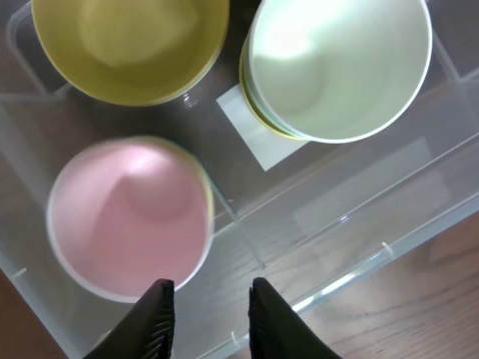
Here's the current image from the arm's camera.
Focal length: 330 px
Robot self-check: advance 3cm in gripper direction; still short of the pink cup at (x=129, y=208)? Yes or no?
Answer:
Yes
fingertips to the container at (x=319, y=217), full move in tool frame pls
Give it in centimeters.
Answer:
The TCP reaches the container at (x=319, y=217) after a tool-frame translation of 9.9cm right, 7.8cm down and 16.2cm forward.
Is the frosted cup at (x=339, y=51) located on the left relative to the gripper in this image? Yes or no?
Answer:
No
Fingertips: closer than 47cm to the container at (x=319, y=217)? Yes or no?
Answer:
Yes
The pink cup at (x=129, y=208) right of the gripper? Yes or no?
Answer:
No
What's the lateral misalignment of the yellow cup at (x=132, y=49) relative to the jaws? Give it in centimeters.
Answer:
5.2cm left, approximately.
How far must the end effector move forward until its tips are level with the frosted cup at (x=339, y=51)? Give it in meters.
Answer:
I'd say 0.136m.
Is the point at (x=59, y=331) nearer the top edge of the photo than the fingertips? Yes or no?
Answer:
No.
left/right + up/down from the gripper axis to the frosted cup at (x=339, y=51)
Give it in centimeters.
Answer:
It's 8.2cm right and 5.6cm up in the gripper's frame.
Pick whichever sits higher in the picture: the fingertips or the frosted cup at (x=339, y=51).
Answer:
In the picture, the frosted cup at (x=339, y=51) appears higher than the fingertips.
